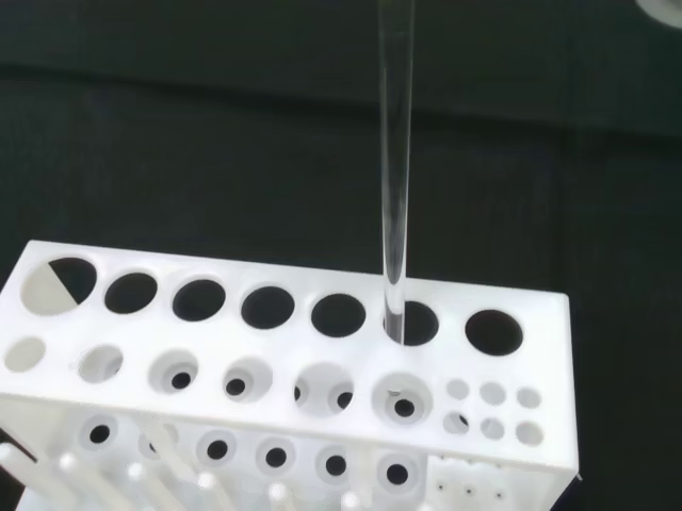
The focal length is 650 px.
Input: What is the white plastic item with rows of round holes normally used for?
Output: Holding test tubes upright
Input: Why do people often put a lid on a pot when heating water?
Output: A lid traps heat and steam, so the water boils faster.
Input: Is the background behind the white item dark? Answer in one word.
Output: Yes
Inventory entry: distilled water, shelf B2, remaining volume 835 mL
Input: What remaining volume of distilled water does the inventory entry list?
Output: The entry lists 835 mL of distilled water remaining.
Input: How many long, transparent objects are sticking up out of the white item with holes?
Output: Just one
Input: distance from camera to pixel (83,39)? Tell me briefly.
Output: Somewhere near 52.4 cm.
Input: Taking depth into account, what's the distance between the rack at (321,372) and the rod at (396,161)? Tell me briefly.
Output: That's roughly 21.5 cm.
Input: From this vantage point, how far off is the rack at (321,372)? Tell me briefly.
Output: Depth: 24.7 cm.
